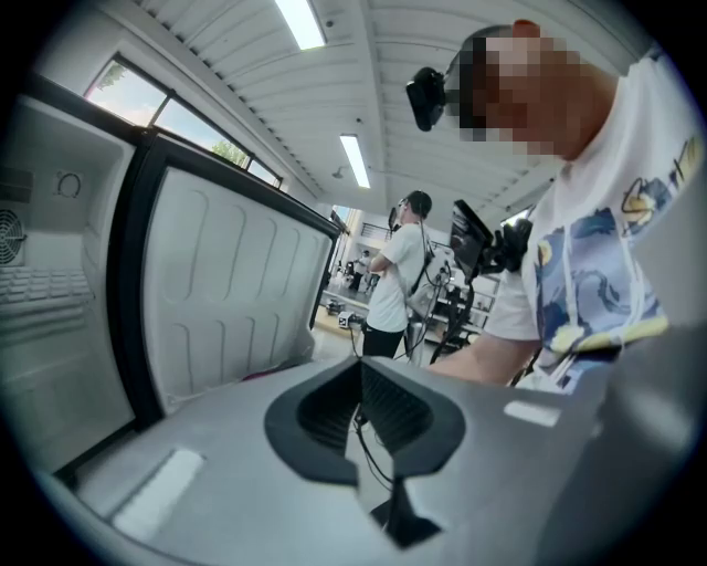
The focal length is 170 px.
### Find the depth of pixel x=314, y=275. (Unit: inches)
About 15 inches.

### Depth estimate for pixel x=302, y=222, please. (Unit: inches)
I'd say 12 inches.

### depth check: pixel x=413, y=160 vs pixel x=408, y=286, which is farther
The farther one is pixel x=413, y=160.

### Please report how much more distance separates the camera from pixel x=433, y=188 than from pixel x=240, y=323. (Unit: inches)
I'd say 91 inches.

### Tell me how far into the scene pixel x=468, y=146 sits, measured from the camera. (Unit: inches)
56 inches or so.

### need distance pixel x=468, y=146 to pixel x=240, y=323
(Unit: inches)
I get 100 inches.

